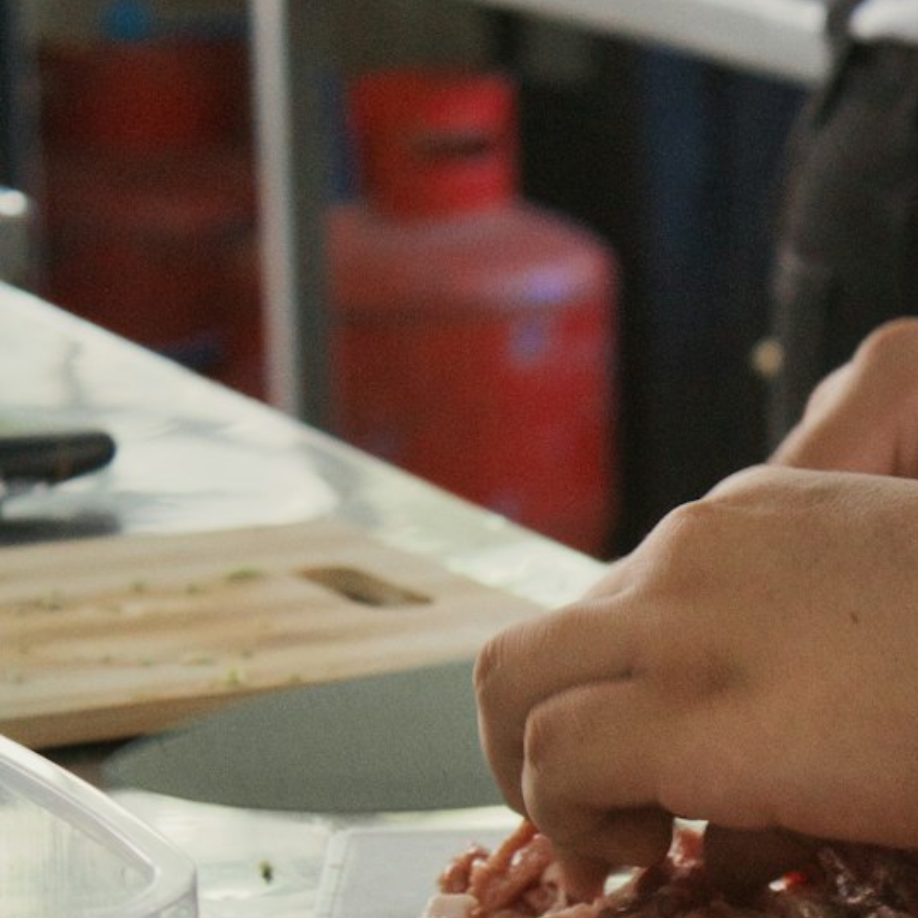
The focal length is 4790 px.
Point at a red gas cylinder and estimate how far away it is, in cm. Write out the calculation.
Pixel: (474, 313)
Edge pixels: (397, 76), (546, 534)
Apparent size = √((546 − 397)² + (534 − 76)²) = 482 px
Actual size ≈ 43.4 cm
Distance = focal length × actual size ÷ apparent size = 4790 × 43.4 ÷ 482 = 431.3 cm
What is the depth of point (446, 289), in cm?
424.9
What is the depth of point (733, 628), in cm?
134.0
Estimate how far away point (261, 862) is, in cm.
155.6
